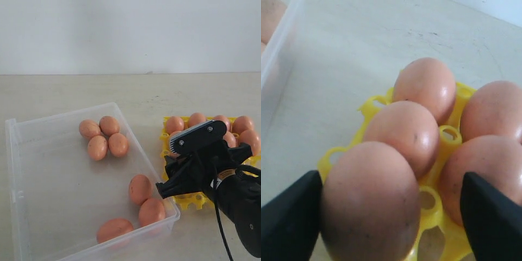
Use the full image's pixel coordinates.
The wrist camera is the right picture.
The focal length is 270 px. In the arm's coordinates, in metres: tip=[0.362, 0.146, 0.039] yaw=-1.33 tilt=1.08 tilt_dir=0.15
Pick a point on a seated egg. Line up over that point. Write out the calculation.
Seated egg: at (370, 201)
Going straight down, the gripper lands at: (393, 190)
Error right in the picture ≈ -0.012 m
Error up in the picture ≈ -0.016 m
Picture right, in the arm's axes = (cos(yaw), sin(yaw)) = (cos(-1.33), sin(-1.33)) = (0.238, -0.971)
Picture up, in the arm's axes = (-sin(yaw), cos(yaw)) = (0.971, 0.238)
Move = error right · picture right + error up · picture up = -0.012 · (0.238, -0.971) + (-0.016) · (0.971, 0.238) = (-0.018, 0.008) m
Target = tip + move = (0.362, 0.146) + (-0.018, 0.008) = (0.344, 0.154) m
Distance to move = √((-0.018)² + 0.008²) = 0.01970 m
Lined up before the move (within 0.02 m)? 0.01970 < 0.02, so yes
